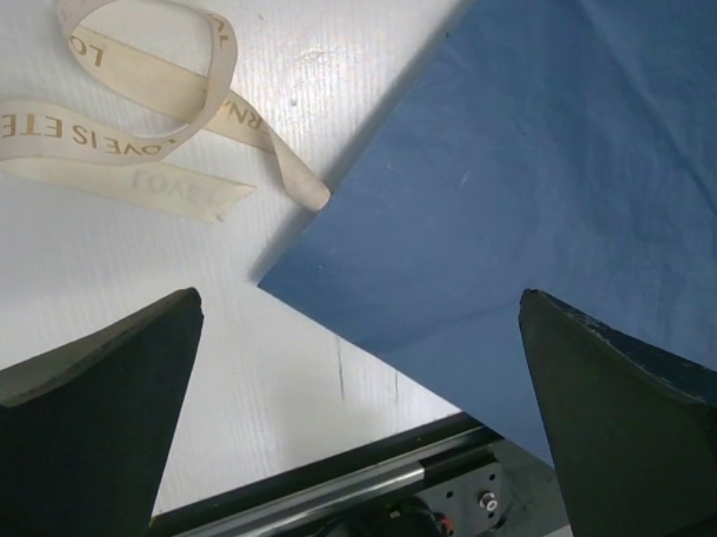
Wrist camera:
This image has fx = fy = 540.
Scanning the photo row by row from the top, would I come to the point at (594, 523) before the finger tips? no
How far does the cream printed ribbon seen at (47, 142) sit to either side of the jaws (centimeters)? 12.8 to the left
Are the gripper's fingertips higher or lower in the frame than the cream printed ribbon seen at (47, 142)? lower
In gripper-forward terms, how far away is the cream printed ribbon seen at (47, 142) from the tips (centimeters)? 8.9
